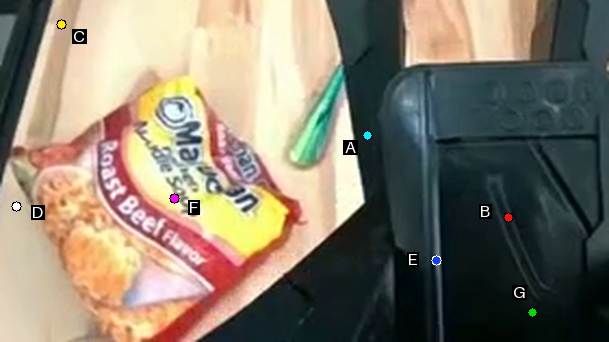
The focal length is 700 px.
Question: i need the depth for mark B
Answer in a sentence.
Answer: It's 83 mm away.

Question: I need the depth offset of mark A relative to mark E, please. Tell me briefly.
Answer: 56 mm.

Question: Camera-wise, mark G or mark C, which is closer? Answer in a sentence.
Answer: Mark G sits closer.

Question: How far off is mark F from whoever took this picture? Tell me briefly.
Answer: Roughly 366 mm.

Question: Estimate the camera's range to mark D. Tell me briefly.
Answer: About 427 mm.

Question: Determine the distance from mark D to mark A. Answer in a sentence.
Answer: The distance is about 332 mm.

